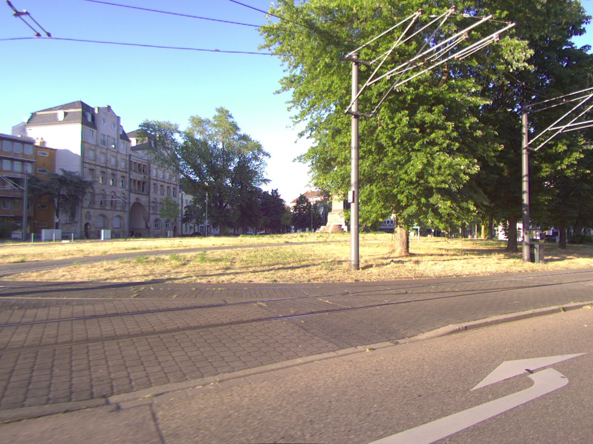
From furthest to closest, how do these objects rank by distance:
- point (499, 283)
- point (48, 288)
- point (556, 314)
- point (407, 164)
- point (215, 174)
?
point (215, 174) → point (407, 164) → point (499, 283) → point (48, 288) → point (556, 314)

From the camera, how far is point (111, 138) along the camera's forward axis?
73470mm

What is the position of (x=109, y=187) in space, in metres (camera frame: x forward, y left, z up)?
(72.49, 37.66, 6.60)

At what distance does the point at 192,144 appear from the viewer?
56173 millimetres

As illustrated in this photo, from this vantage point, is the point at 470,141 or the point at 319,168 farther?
the point at 319,168

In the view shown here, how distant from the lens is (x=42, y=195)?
64410 mm

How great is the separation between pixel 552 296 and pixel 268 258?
28.9ft

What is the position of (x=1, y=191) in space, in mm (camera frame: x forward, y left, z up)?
(58789, 48488, 4783)

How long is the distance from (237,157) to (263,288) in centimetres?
5735

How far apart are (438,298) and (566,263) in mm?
13227

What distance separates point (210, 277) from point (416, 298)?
5.38 m

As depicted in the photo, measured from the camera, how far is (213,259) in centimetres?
1375

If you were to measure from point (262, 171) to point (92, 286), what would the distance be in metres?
57.5

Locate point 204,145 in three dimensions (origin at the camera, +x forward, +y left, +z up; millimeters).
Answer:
(55638, 14182, 11330)

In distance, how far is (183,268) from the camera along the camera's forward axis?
1141 cm

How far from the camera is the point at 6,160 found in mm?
62176

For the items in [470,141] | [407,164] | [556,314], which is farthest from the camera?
[470,141]

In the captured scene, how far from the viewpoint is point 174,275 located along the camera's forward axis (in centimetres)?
1036

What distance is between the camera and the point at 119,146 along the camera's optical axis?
75651 millimetres

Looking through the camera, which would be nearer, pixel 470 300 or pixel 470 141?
pixel 470 300

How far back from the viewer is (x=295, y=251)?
17.0 meters

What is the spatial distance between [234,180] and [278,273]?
5570cm

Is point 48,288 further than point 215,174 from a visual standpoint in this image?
No
